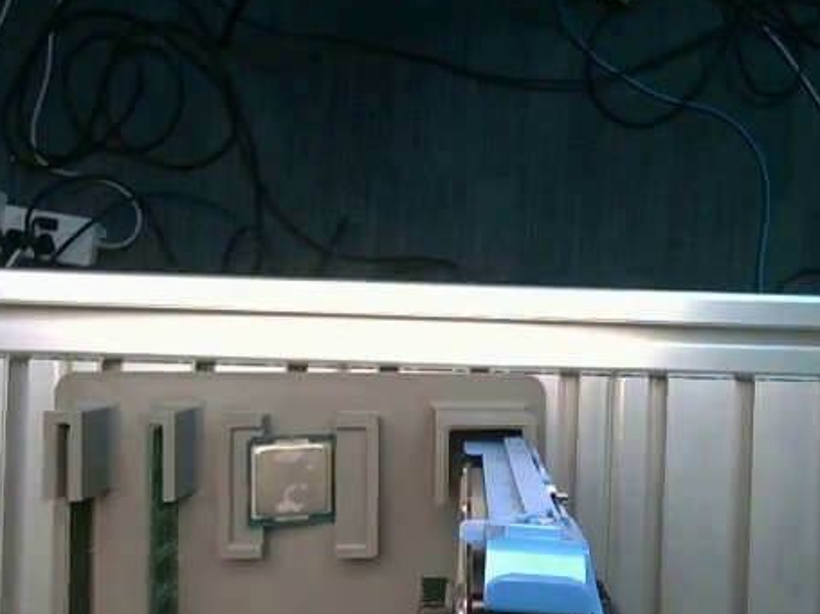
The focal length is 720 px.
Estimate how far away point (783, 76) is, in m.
1.180
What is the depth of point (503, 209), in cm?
115.9
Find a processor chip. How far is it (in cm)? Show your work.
Location: (291, 469)
Endpoints: (291, 438), (291, 523)
Apparent size = 523 − 438 = 85 px
Physical size ≈ 3.6 cm
Distance from the camera = focal length × physical size ÷ apparent size = 720 × 3.6 ÷ 85 = 30.5 cm
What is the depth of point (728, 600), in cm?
32.2
